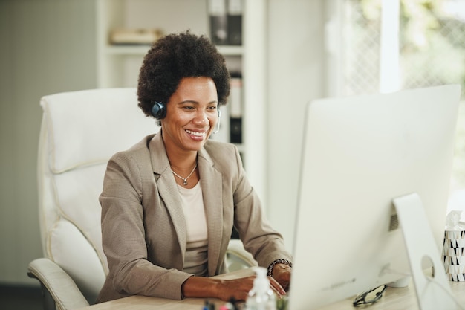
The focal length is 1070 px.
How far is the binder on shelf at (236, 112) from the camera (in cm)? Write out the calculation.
Opposite edges: (235, 71), (235, 143)
Physical size ≈ 27.8 cm
Size in pixels = 143 - 71 = 72 px
Distance = focal length × physical size / size in pixels = 1070 × 27.8 / 72 = 413.1 cm
